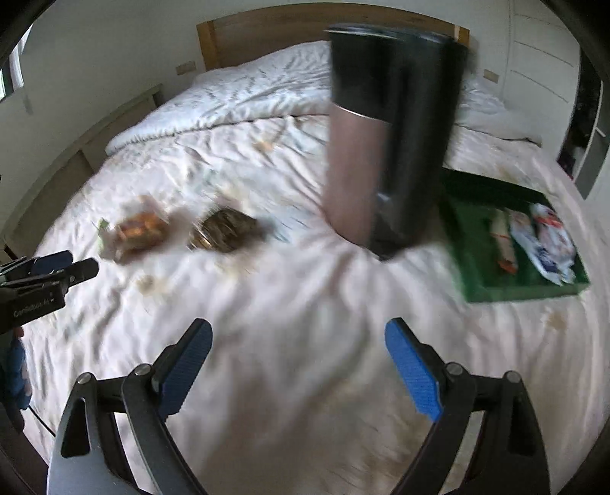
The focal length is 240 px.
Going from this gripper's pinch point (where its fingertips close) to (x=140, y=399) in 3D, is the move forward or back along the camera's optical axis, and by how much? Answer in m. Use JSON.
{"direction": "back", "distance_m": 0.078}

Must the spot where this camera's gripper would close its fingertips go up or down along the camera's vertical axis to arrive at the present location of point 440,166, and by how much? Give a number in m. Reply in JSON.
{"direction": "up", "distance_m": 0.090}

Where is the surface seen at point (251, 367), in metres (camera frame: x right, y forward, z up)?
(-0.041, 0.188, -0.099)

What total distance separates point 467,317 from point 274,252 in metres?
0.227

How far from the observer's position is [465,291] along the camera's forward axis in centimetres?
21.1

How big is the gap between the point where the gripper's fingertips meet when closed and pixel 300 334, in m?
0.079

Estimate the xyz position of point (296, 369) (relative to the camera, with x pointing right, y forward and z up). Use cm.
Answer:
(-0.2, 18.4, -9.7)

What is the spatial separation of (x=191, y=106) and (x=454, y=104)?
32.40 inches

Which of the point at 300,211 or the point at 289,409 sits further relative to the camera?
the point at 300,211

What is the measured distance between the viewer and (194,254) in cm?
27.9

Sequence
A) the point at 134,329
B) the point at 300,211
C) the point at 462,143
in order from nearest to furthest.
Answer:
1. the point at 134,329
2. the point at 300,211
3. the point at 462,143

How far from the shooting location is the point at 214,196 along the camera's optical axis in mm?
346

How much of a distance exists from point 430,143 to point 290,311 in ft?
0.581

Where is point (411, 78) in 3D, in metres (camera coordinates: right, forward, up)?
(0.063, 0.092, 0.099)

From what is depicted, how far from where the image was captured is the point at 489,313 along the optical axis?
0.194 meters

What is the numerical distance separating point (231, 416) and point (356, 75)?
29.9 centimetres

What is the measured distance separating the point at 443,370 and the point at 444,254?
0.737 ft

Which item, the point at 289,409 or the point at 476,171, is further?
the point at 476,171

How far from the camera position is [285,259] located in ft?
0.826

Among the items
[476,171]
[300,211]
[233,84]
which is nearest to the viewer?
[300,211]

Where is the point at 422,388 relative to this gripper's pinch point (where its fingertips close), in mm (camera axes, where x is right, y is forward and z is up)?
(45, -62, -13)

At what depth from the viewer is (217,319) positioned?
217 mm

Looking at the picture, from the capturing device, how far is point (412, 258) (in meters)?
0.247

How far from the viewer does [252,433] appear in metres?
0.152

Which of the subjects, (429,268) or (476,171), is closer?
(429,268)

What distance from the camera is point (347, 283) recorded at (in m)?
0.231

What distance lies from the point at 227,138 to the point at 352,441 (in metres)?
0.594
